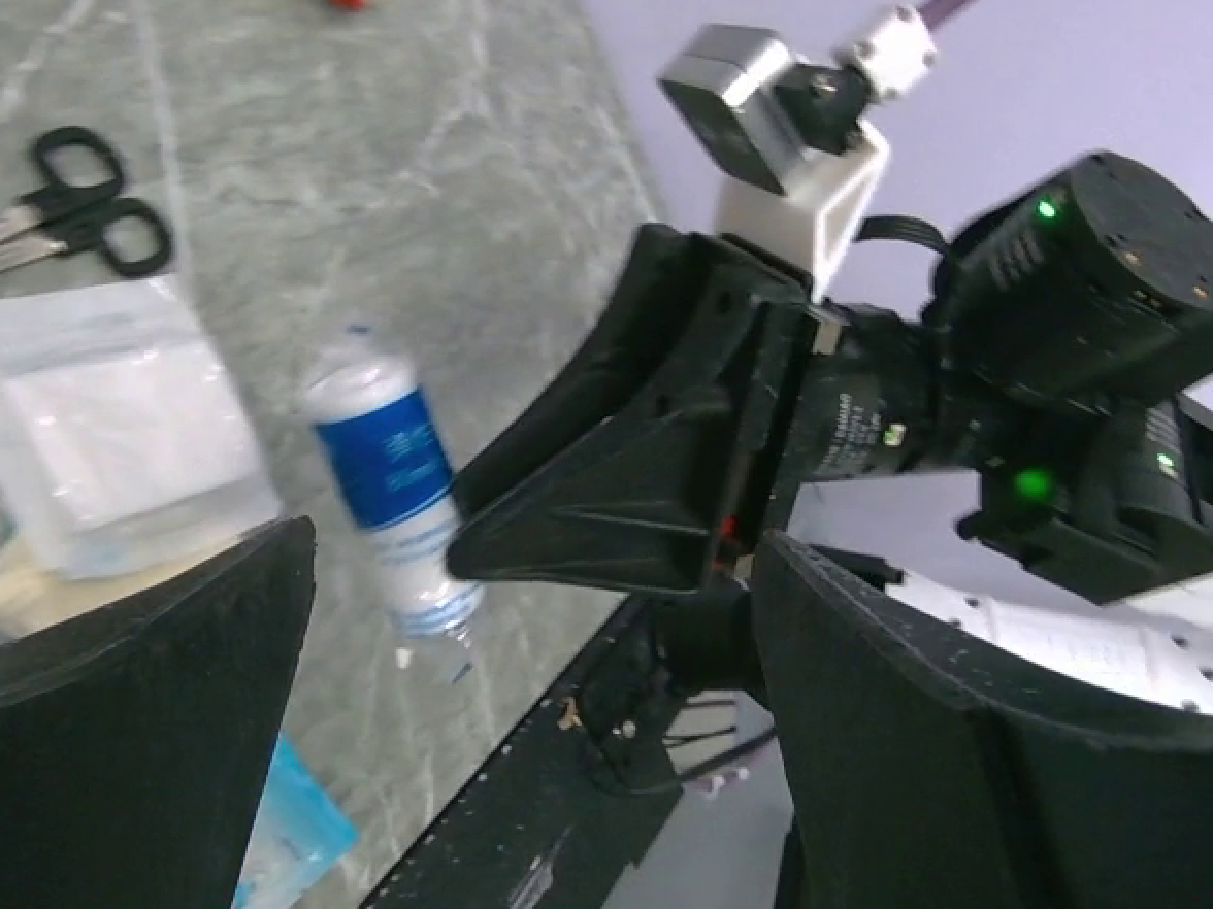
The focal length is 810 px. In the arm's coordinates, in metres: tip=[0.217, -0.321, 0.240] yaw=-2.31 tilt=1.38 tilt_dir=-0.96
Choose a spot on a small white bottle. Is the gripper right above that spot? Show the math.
Small white bottle: pixel (366, 405)
Where the gripper would land: (81, 648)
Error right in the picture ≈ 0.007 m
Error up in the picture ≈ 0.052 m
Picture right, in the arm's axes = (cos(yaw), sin(yaw)) = (cos(-2.31), sin(-2.31)) = (-0.674, -0.739)
Picture up, in the arm's axes = (-sin(yaw), cos(yaw)) = (0.739, -0.674)
Move = error right × picture right + error up × picture up = 0.007 × (-0.674, -0.739) + 0.052 × (0.739, -0.674) = (0.034, -0.040) m
Target = tip + move = (0.217, -0.321) + (0.034, -0.040) = (0.251, -0.361) m
Distance to move = √(0.034² + (-0.040)²) = 0.052 m
Lined up (within 0.02 m)? 0.052 ≥ 0.02, so no
